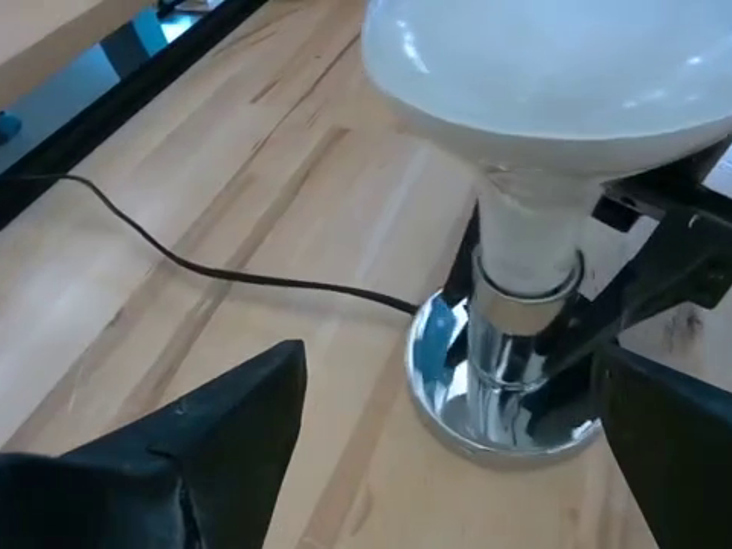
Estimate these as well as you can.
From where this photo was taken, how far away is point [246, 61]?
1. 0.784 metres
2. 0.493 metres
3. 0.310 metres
2.
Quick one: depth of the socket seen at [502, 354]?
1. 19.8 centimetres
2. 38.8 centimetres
1.
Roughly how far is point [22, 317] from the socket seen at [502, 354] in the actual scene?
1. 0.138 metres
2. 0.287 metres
2.
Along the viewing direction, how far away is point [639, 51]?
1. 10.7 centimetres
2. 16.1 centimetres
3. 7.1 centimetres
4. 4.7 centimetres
1.
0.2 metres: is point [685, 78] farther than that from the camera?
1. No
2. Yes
1.
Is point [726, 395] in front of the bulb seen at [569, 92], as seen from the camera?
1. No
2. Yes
2.
